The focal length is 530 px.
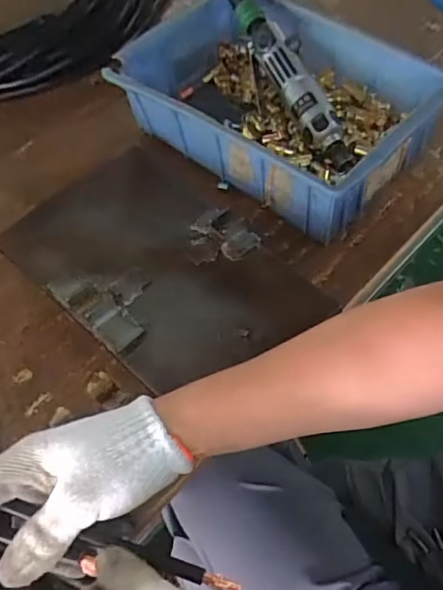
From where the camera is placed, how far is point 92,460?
328mm

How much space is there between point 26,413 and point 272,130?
38.9 cm

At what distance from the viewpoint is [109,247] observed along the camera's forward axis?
0.522 m

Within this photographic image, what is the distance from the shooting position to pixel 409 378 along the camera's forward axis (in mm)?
350

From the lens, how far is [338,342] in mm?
354

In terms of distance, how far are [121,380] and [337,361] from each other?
19.8 centimetres

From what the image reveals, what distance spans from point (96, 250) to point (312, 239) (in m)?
0.208

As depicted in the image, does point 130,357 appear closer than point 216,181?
Yes

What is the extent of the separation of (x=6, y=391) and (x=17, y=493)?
14.4 cm

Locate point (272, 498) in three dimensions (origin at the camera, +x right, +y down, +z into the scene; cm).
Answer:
(4.8, 18.9, 47.3)

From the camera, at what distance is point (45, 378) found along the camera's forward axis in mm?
468

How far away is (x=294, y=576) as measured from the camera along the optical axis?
439 millimetres

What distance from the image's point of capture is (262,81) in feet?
2.014

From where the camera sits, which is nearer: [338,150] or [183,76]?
[338,150]

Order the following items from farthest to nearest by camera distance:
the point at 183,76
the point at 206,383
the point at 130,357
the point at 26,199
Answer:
the point at 183,76
the point at 26,199
the point at 130,357
the point at 206,383

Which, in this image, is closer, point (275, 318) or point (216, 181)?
point (275, 318)

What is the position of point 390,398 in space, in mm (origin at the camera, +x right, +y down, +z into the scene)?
(118, 72, 355)

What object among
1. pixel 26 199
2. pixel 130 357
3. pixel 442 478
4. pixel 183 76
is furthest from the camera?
pixel 183 76

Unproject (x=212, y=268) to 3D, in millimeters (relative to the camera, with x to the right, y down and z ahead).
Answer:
(-7, -23, 499)

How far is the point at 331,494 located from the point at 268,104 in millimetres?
436

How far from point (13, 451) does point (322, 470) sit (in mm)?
321

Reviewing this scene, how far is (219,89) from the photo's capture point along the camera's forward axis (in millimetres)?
654

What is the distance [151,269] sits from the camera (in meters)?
0.506
